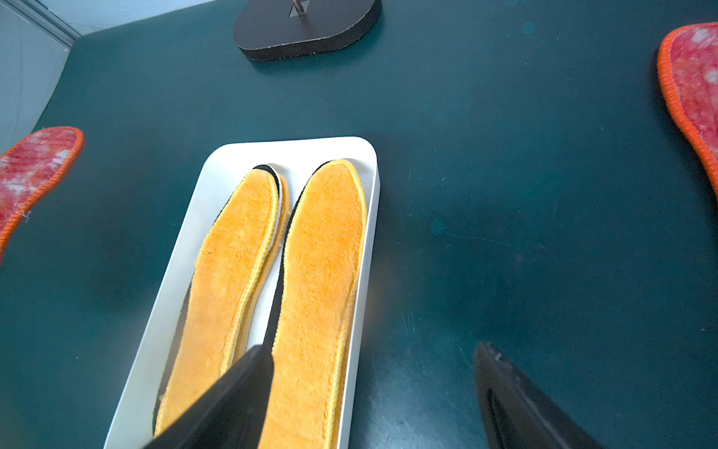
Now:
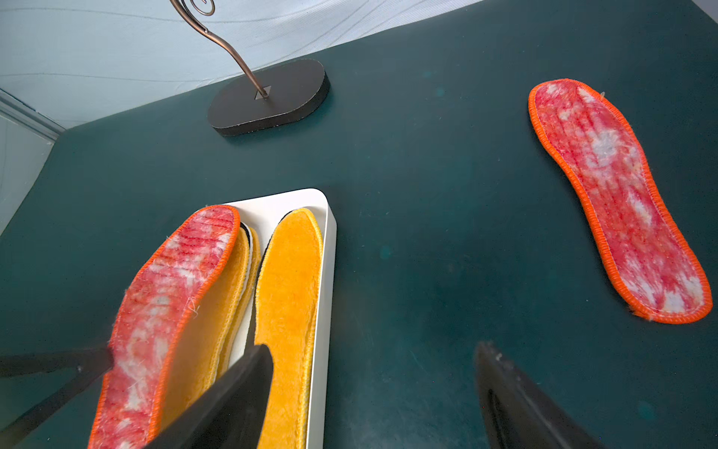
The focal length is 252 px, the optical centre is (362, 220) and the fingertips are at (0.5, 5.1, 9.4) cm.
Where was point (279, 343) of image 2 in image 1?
[310, 313]
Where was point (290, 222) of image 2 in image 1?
[327, 175]
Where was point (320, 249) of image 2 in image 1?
[363, 213]
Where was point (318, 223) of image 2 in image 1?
[362, 182]
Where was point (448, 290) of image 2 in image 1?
[513, 285]
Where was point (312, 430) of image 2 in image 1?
[343, 414]
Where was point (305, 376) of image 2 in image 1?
[338, 356]
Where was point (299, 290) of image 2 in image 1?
[336, 257]
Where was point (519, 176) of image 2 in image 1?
[627, 155]
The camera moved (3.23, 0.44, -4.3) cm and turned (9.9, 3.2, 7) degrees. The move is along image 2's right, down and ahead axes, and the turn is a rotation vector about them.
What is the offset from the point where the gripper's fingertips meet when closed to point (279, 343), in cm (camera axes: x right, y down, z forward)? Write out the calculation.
Same point in image 1: (310, 313)
Lens distortion: small, but non-square pixels can throw off triangulation
Depth by eye ~ 22.3 cm
Right of the camera ~ -7.4 cm
Down from the camera ~ 10.2 cm
Offset = (right, down, depth) - fingertips = (-7.4, 10.2, 22.3) - (0.5, 5.1, 9.4) = (-7.9, 5.1, 12.9) cm
Between the fingers? no
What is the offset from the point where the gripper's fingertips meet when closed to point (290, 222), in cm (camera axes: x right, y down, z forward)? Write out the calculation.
Same point in image 1: (327, 175)
Lens distortion: small
With the camera's turn undone = (327, 175) rotated by (-9.9, -3.2, -7) degrees = (311, 224)
Parallax in x = 311 - 290 = 21 px
Pixels from centre = 311 - 362 = -51 px
Depth = (focal length * move right - pixels from centre * move ahead) / parallax = (252 * 3.23 - (-51) * (-4.3)) / 21 = (813.96 - 219.3) / 21 = 594.66 / 21 = 28.3 cm
Right of the camera = (x - centre x) * depth / focal length = (290 - 362) * 28.3 / 252 = -8.1 cm
Down from the camera = (y - centre y) * depth / focal length = (222 - 220) * 28.3 / 252 = 0.2 cm
Offset = (right, down, depth) - fingertips = (-8.1, 0.2, 28.3) - (0.5, 5.1, 9.4) = (-8.6, -4.9, 18.9) cm
Between the fingers? no
